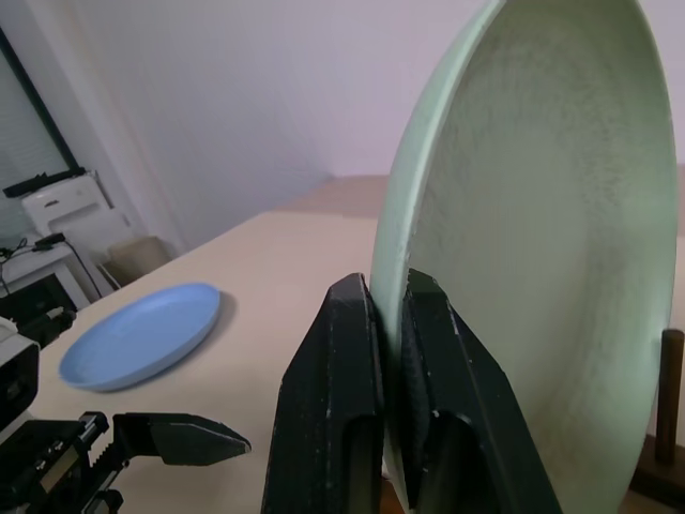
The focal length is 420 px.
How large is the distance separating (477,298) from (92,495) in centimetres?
19.8

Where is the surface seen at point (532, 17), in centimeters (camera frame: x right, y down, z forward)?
(5.5, -6.8, 11.8)

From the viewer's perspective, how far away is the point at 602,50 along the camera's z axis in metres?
0.14

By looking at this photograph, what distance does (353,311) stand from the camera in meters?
0.07

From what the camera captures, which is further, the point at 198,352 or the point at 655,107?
the point at 198,352

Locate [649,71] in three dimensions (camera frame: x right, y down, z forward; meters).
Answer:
(0.111, -0.067, 0.149)

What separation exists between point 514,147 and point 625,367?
0.12 metres

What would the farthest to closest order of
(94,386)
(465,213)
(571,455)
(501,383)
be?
(94,386) → (571,455) → (465,213) → (501,383)

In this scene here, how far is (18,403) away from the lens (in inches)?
6.70

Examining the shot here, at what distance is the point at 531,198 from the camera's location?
0.15 m

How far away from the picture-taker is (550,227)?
164mm

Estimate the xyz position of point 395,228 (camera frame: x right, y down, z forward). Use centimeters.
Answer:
(1.0, -0.5, 7.3)

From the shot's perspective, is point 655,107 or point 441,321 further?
point 655,107

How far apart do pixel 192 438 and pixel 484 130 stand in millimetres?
196

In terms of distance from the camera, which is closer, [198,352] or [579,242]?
[579,242]

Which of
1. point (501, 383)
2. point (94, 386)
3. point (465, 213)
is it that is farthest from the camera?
point (94, 386)

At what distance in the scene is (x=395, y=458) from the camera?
7.2cm

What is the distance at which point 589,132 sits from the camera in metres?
0.16

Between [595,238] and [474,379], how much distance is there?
0.16 m

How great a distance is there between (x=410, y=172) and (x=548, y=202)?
0.11 metres

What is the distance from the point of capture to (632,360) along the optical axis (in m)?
0.18

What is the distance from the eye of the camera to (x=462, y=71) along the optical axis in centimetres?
7.8

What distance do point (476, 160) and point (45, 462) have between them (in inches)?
8.07
